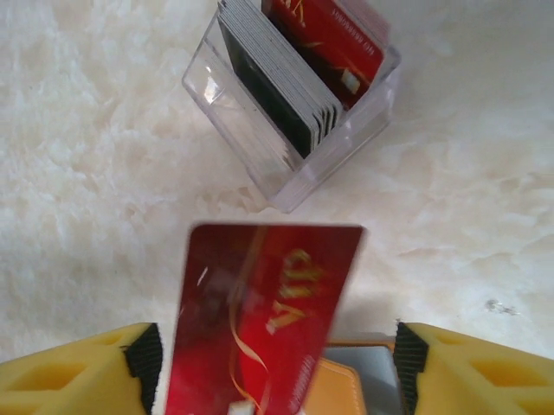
- How much more forward travel do the fingers need to be level with the red credit card? Measure in millimetres.
- 12mm
- How far sideways must you move the gripper to be aligned with the red credit card? Measure in millimetres.
- left by 6mm
